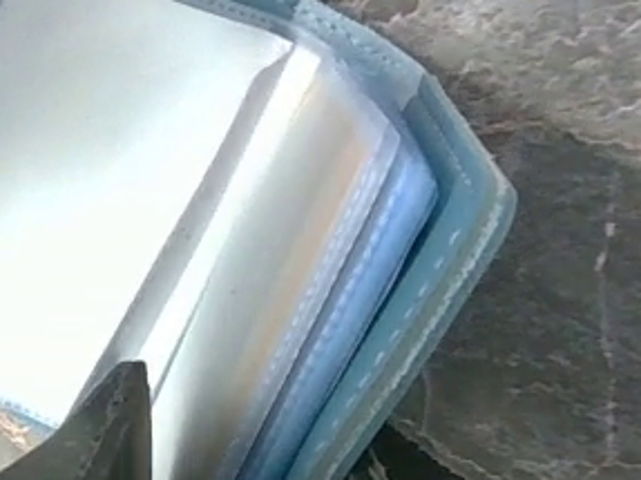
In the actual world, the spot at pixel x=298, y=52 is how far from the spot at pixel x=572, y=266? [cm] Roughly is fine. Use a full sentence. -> The 3D distance between the spot at pixel x=298, y=52 and the spot at pixel x=572, y=266 comes to 5 centimetres.
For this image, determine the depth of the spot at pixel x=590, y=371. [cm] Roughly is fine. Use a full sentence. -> The camera is separated from the spot at pixel x=590, y=371 by 15 centimetres.
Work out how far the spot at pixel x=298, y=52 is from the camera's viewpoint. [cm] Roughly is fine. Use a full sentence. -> The camera sees the spot at pixel x=298, y=52 at a depth of 15 centimetres.
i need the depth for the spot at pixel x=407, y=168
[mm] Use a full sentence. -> The distance from the camera to the spot at pixel x=407, y=168 is 107 millimetres.
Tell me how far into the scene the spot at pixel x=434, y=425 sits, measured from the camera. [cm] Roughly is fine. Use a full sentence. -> The depth of the spot at pixel x=434, y=425 is 16 centimetres.
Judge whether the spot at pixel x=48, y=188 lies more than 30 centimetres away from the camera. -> no
